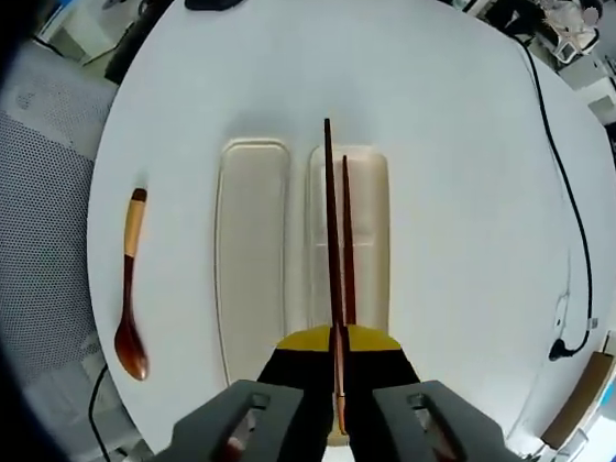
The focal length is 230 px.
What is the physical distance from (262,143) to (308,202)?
0.189ft

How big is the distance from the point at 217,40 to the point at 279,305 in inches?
10.35

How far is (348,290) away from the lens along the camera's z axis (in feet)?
0.512

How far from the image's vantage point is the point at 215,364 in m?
0.158

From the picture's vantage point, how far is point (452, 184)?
0.548 ft

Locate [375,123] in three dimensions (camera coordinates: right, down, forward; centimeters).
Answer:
(5.3, -8.6, 16.7)

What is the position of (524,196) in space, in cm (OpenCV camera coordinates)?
(23.3, -3.6, 16.9)

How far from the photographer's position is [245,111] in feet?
0.544

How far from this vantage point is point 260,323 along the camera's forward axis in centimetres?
15.9

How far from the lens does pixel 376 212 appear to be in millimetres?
157

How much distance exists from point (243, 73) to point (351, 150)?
0.400 ft

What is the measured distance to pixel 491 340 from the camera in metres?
0.163

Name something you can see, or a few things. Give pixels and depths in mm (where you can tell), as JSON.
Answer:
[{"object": "white table", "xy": [464, 186], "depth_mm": 167}, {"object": "glossy brown wooden spoon", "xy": [130, 296]}]

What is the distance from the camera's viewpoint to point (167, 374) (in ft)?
0.511

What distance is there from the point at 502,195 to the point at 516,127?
10.7 cm
